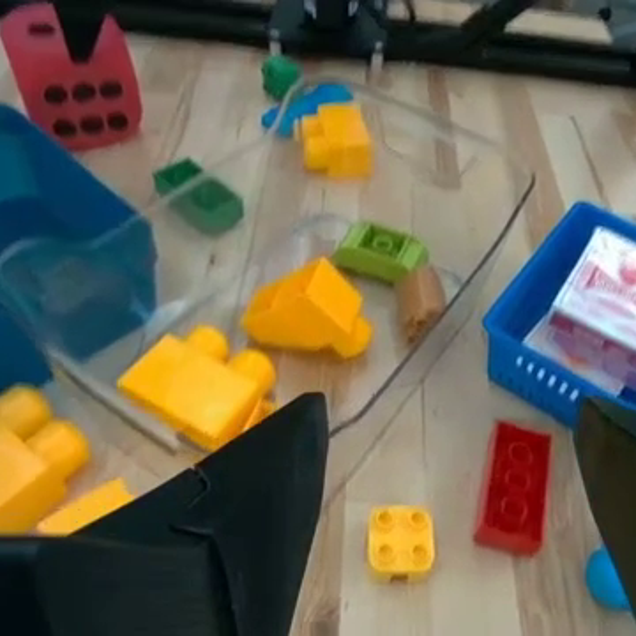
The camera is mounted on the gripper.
**Question:** If this photo were rotated a quarter turn clockwise, which part would the small blue tray at (541, 382) end up in, bottom or top?
**Answer:** Bottom

**Question:** Reading the photo right to left like a line of Arabic text, do you come to the small blue tray at (541, 382) before or after the photo's centre?
**Answer:** Before

